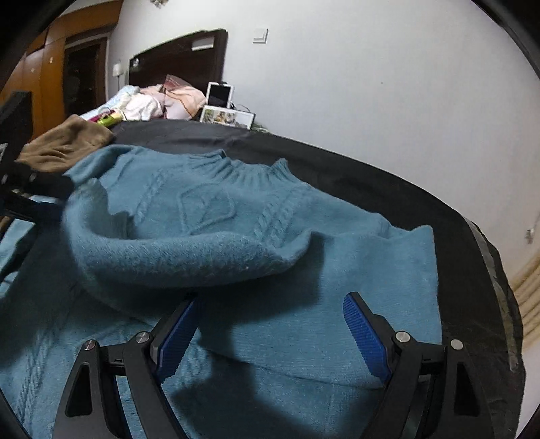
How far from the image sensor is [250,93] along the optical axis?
2.985 feet

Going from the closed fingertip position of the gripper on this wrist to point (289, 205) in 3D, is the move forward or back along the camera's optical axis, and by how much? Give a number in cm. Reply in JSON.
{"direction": "forward", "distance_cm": 8.6}

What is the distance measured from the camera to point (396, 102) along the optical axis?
57.0 centimetres

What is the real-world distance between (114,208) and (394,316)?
28.5cm

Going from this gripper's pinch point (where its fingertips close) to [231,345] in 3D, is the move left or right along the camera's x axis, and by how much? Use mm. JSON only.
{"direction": "left", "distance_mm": 27}

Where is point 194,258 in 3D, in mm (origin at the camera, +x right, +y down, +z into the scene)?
(-41, 10, 101)

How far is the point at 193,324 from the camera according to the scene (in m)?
0.098

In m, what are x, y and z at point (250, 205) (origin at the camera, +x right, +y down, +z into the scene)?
(-0.023, -0.033, 0.204)

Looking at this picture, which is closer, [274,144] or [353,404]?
[353,404]

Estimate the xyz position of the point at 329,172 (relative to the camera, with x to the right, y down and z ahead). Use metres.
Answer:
(0.091, -0.109, 0.319)

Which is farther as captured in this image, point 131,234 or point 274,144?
point 274,144

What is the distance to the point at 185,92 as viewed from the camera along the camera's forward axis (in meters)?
0.940

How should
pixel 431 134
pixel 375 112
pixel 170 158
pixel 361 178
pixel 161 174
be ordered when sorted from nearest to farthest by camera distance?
1. pixel 161 174
2. pixel 170 158
3. pixel 361 178
4. pixel 431 134
5. pixel 375 112

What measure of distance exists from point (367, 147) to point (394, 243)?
735 millimetres

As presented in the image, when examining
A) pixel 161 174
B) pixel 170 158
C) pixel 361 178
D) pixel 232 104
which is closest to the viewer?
pixel 161 174

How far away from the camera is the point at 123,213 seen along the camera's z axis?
6.55 inches

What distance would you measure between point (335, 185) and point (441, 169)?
2.216 ft

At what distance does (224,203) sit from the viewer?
19.9 cm

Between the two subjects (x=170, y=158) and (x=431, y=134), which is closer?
(x=170, y=158)

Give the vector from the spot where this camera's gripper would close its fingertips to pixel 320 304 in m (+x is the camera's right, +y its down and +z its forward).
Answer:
(0.032, 0.010, 0.013)

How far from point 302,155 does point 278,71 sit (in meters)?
0.773

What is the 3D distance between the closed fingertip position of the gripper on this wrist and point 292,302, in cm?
1.8

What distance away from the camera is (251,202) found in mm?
207

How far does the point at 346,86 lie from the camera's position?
2.122 ft

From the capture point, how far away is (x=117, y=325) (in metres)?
0.107

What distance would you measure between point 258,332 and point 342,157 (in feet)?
1.212

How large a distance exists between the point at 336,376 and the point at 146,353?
108mm
